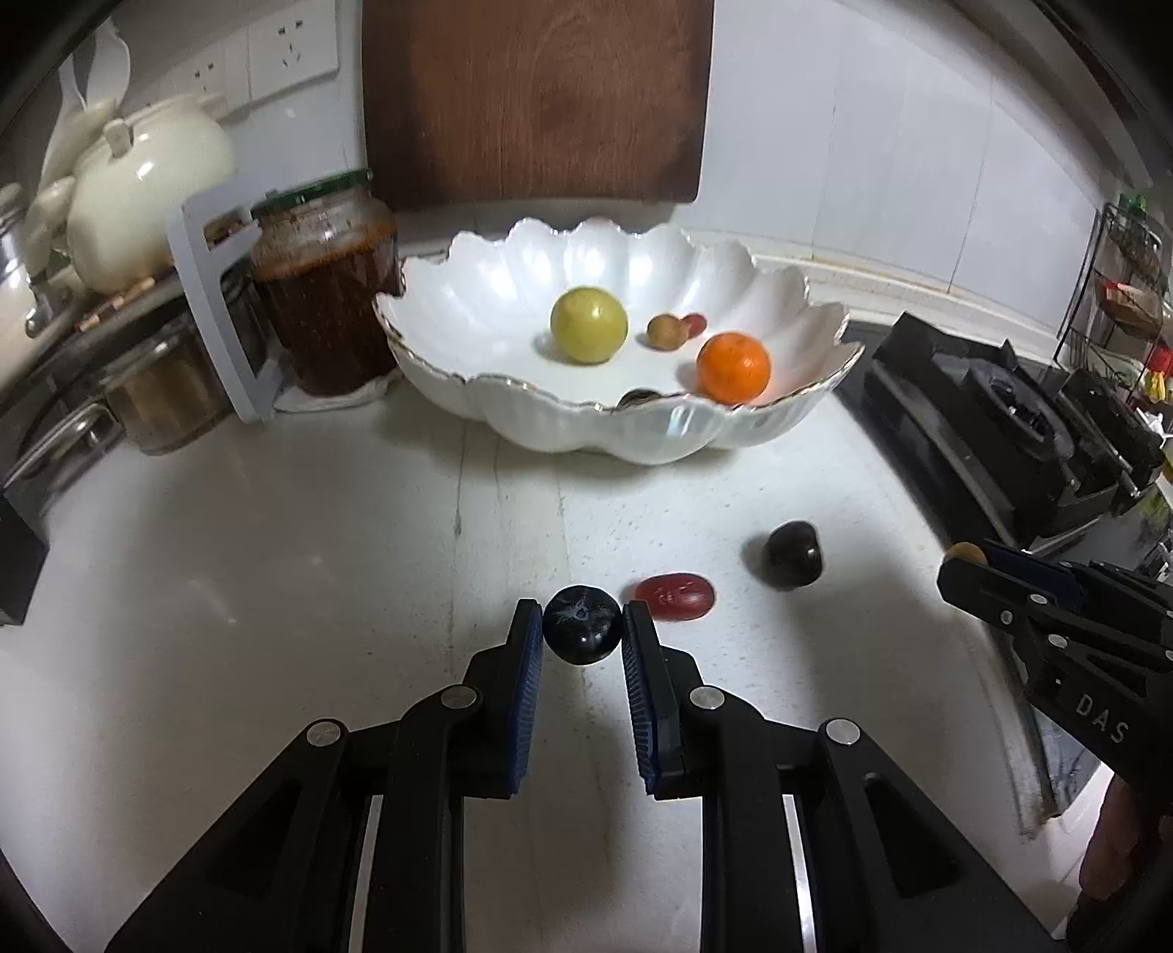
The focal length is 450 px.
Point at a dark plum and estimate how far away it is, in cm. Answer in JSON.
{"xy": [792, 554], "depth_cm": 17.2}
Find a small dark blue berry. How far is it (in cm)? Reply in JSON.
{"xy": [582, 624], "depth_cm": 11.8}
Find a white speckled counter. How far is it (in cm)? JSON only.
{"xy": [292, 550], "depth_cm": 19.1}
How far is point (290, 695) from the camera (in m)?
0.143
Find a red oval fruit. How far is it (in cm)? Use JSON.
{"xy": [675, 596], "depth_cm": 16.6}
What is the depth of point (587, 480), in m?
0.225
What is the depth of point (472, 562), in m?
0.191
